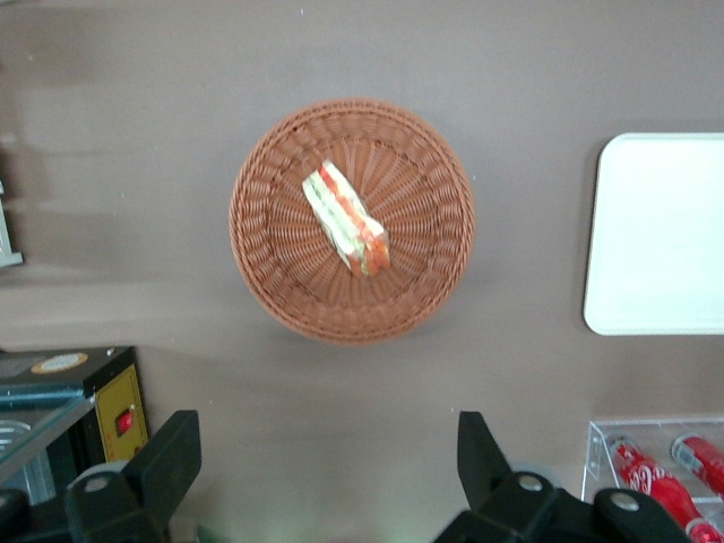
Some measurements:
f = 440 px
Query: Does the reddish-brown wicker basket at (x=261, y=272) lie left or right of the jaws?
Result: Left.
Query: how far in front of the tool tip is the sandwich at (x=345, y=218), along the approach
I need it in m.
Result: 0.321 m.
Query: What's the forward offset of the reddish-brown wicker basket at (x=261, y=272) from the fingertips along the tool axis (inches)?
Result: 15.5 in.
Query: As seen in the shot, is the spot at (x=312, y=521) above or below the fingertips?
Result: Below.
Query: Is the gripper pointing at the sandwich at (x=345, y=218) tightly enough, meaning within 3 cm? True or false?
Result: False.
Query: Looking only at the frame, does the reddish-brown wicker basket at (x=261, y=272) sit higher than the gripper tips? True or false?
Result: True.
